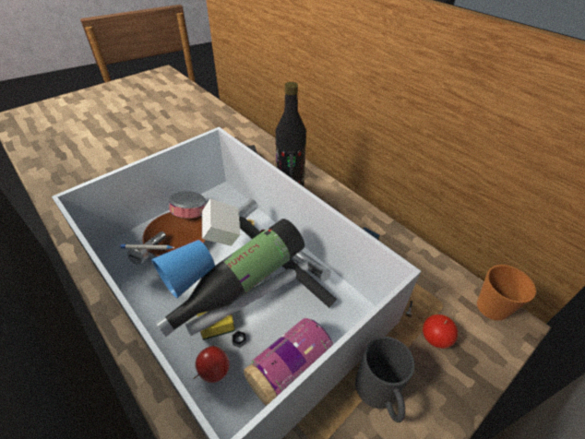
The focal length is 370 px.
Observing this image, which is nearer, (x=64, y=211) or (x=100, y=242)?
(x=64, y=211)

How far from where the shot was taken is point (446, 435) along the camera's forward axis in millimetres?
593

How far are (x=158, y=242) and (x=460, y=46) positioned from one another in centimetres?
82.4

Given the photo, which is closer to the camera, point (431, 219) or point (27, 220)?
point (431, 219)

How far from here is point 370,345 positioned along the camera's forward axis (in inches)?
23.32

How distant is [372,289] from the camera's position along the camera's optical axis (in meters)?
0.735

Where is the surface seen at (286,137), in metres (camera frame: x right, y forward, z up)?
(-0.014, 0.860, 0.192)

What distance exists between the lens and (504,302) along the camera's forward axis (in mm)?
684

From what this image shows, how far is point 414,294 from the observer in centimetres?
78.0

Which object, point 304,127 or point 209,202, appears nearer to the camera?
point 209,202

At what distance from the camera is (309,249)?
0.854 m

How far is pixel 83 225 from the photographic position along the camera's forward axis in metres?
0.806

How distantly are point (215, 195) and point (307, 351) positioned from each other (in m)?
0.537

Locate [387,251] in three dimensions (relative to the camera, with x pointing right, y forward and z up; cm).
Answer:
(16.6, 64.3, -5.6)

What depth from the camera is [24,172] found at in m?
1.057

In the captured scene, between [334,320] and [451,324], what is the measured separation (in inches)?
8.55

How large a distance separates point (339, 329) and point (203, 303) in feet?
0.881
